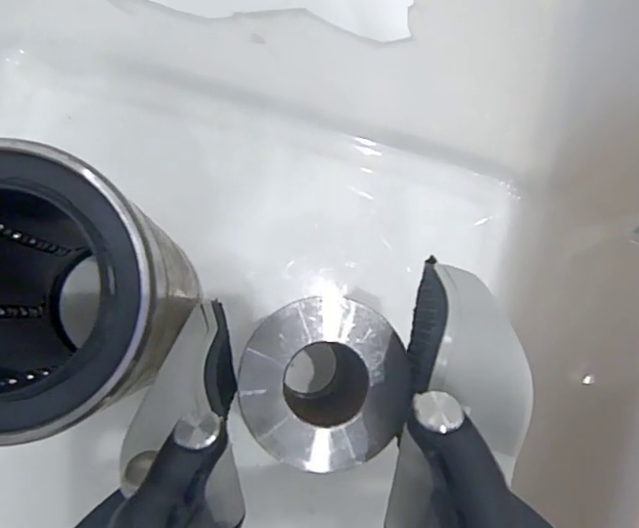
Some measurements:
Prompt: Hey, which is nearer the camera, the spot at pixel (139, 142) or the spot at pixel (579, 75)?
Response: the spot at pixel (579, 75)

Prompt: Based on this photo, what's the distance between the spot at pixel (183, 8) and the spot at pixel (550, 123) (centimeters)?
Response: around 10.1 cm

Prompt: depth check: the spot at pixel (550, 123) vs the spot at pixel (325, 427), which is farther
Response: the spot at pixel (550, 123)

Prompt: Is the small silver metal sleeve at pixel (323, 399) less than 5 cm from the camera?
Response: no

